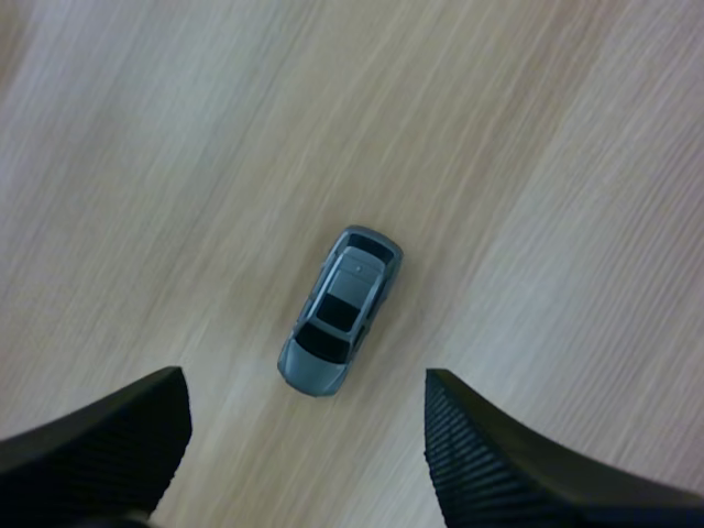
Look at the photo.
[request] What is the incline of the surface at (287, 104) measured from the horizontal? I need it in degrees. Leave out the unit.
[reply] 0
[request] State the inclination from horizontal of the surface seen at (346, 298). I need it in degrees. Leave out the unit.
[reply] 6
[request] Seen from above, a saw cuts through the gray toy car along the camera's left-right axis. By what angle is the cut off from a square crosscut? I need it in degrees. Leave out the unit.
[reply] 28
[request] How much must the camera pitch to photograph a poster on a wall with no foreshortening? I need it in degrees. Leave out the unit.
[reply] 83
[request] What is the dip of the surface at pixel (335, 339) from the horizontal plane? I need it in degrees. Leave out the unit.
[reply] 17
